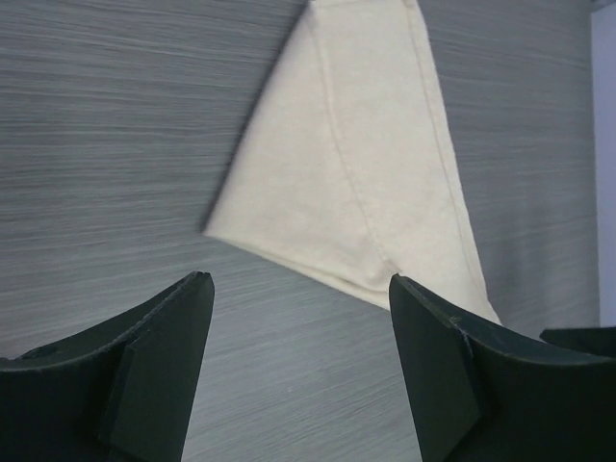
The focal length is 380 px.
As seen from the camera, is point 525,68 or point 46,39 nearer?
point 46,39

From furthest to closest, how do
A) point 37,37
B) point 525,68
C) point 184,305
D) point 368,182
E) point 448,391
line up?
point 525,68 > point 368,182 > point 37,37 > point 184,305 > point 448,391

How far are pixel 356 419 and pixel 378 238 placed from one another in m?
0.198

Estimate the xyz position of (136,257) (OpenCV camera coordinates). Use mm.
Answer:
(-138, 19, 300)

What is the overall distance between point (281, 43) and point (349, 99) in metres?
0.088

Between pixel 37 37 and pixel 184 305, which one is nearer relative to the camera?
pixel 184 305

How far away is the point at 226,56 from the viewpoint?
0.333 m

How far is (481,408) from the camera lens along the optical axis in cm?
7.2

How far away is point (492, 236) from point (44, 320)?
511 mm

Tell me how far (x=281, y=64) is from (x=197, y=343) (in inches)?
11.98

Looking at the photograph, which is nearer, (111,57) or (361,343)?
(111,57)

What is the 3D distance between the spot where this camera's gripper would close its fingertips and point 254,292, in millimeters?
209

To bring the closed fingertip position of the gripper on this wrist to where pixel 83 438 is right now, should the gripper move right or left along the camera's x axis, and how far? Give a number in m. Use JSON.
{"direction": "left", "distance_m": 0.036}

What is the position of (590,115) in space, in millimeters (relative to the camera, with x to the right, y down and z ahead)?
(487, -202, 646)

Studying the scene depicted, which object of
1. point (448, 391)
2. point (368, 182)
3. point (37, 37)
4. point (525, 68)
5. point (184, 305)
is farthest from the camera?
point (525, 68)

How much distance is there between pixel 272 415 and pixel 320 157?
254mm

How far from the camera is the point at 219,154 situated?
0.332 metres

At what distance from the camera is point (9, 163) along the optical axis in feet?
0.849

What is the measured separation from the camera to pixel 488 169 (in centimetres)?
51.2

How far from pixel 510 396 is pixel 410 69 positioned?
0.443 meters

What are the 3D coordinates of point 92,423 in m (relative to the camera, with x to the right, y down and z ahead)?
(-0.037, 0.033, 0.065)

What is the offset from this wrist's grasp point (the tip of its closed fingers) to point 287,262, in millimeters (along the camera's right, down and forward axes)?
(-17, 9, 209)

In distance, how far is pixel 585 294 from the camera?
2.119 ft

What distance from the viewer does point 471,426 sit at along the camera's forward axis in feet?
0.251

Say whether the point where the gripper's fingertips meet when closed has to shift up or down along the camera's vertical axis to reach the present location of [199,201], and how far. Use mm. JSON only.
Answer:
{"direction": "up", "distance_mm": 45}

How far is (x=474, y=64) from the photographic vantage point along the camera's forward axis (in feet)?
1.628

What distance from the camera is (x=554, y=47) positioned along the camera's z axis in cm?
59.1
